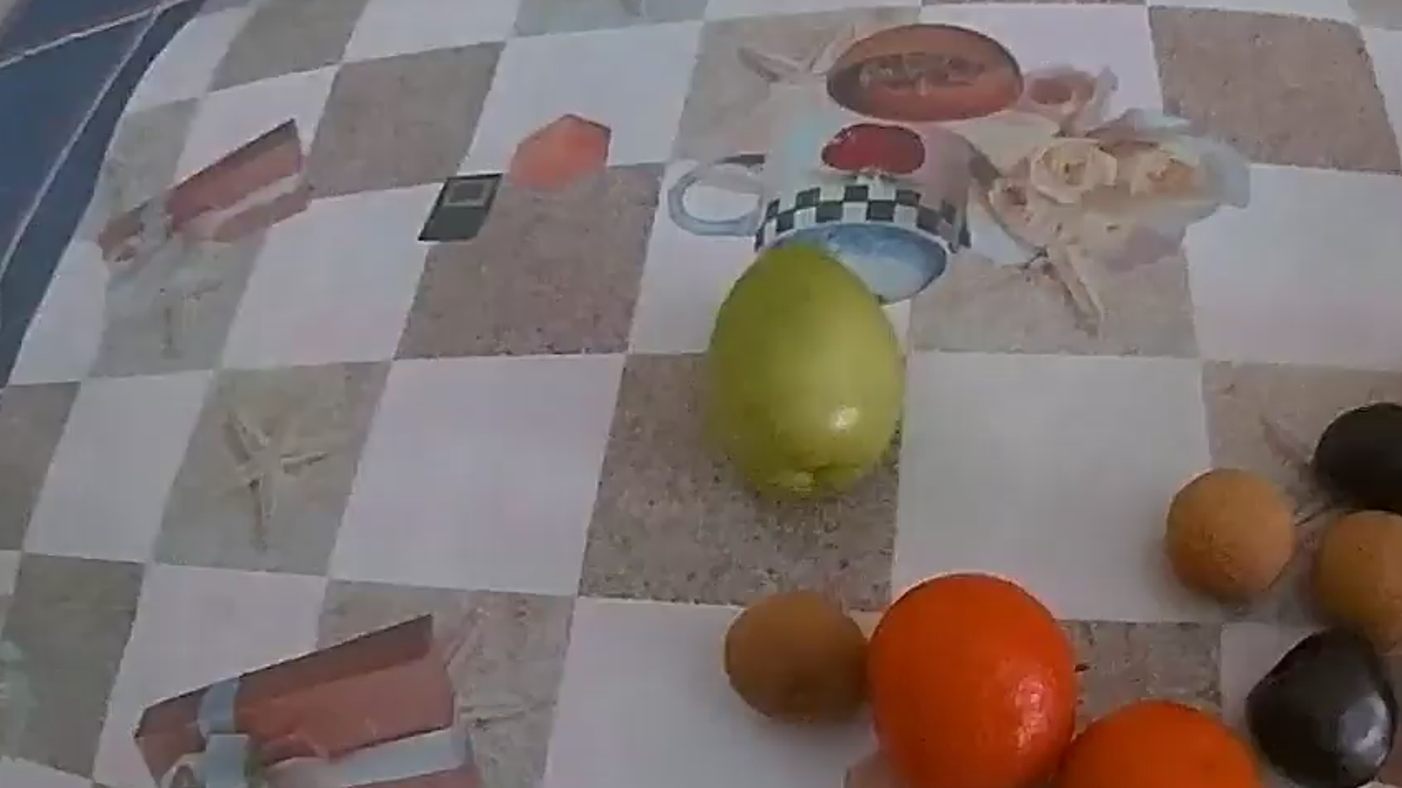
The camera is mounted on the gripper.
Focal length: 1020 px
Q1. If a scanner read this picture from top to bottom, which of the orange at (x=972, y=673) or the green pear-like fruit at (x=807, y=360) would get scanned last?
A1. the orange

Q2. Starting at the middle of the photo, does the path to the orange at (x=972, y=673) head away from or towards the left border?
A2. away from

